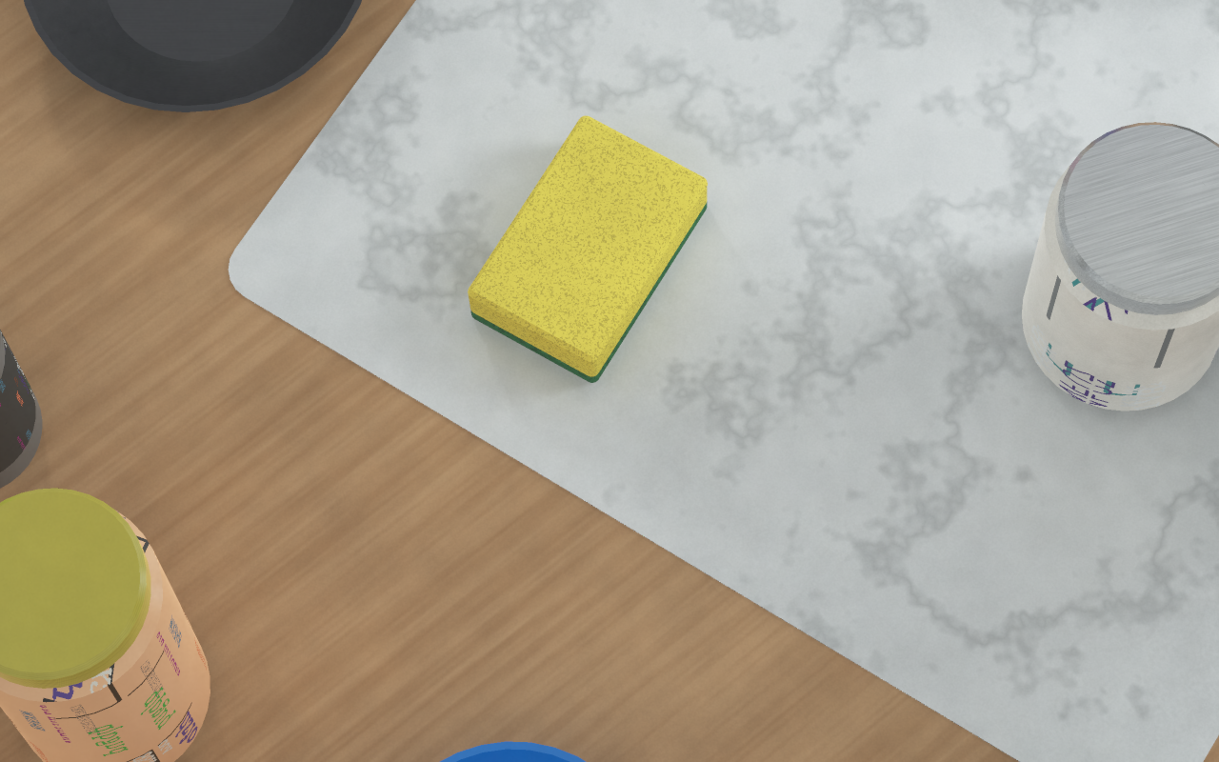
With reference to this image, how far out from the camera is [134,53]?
1381 millimetres

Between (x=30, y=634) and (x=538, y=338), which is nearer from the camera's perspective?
(x=30, y=634)

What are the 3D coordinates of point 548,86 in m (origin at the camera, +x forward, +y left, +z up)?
(1.379, 0.026, 0.123)

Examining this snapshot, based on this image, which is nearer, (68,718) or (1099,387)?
(68,718)

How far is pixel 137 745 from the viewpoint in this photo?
123.1 cm

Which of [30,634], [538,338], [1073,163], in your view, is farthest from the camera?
[538,338]

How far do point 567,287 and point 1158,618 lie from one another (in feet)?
0.878

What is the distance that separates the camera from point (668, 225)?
1327mm

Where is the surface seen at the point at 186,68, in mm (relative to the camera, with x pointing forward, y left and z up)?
(1379, 177, 131)

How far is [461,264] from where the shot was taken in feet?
4.435

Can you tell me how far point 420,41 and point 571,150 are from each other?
9.4 cm

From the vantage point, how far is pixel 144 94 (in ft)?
4.459

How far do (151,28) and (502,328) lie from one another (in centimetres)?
20.4

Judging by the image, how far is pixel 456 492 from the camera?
1.318 metres

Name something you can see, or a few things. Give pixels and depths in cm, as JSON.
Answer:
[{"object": "jar", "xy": [1129, 269], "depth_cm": 122.1}]

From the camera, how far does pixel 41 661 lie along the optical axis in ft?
3.738

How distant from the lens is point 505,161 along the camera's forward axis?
1.368m

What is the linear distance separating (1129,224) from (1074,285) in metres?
0.031
